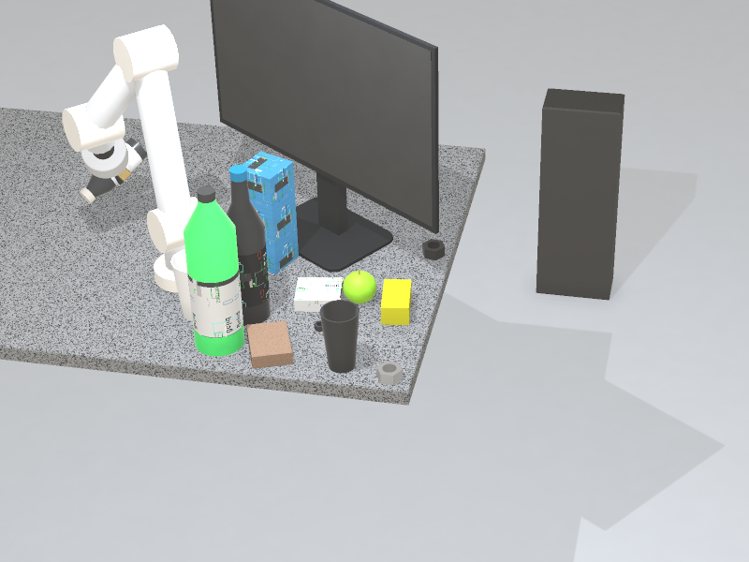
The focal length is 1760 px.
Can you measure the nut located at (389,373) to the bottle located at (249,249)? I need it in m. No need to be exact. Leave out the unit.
0.3
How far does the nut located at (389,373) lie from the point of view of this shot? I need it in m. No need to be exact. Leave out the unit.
3.0
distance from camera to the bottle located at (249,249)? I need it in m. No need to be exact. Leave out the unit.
3.0
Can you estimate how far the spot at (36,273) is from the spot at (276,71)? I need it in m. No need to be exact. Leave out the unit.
0.6
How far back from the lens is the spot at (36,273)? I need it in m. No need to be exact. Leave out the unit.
3.3
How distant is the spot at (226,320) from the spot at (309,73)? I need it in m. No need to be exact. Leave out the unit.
0.5
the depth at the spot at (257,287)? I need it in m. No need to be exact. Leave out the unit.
3.1
